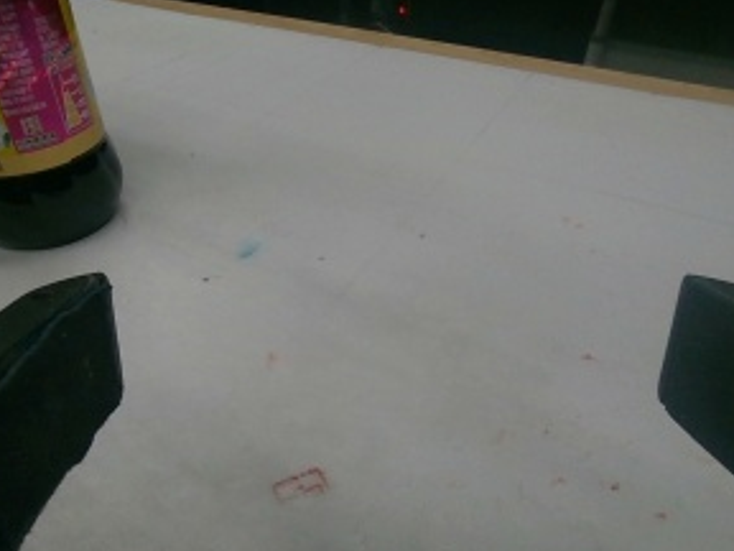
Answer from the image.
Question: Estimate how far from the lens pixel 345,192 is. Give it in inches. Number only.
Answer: 10.2

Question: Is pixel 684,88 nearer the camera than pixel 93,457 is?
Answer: No.

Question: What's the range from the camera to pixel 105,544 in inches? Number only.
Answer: 5.1

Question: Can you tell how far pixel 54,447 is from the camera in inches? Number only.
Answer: 2.7

